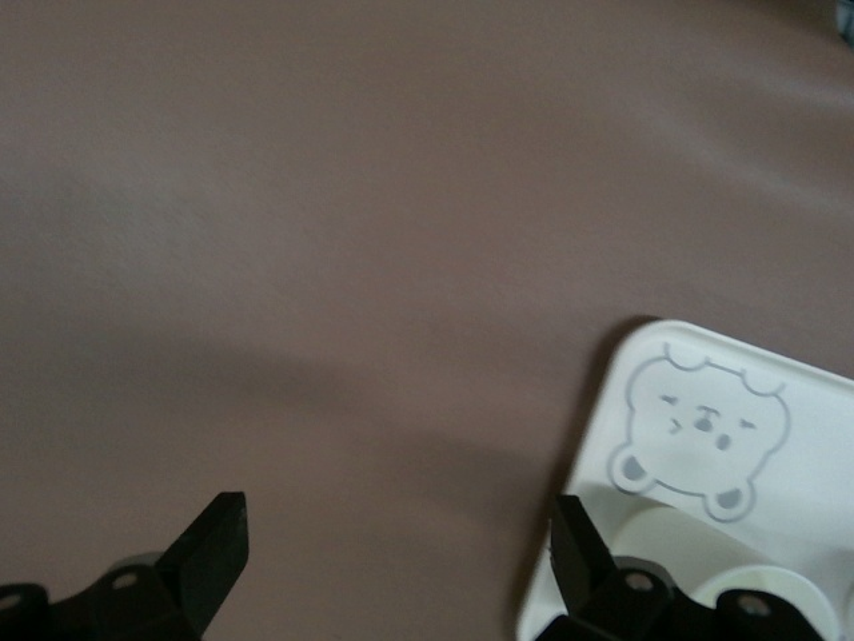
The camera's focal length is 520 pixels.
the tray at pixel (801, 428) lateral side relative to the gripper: Right.
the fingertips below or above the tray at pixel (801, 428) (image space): Below.
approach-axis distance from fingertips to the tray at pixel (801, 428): 5.5 inches.
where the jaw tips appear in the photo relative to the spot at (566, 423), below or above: Below.
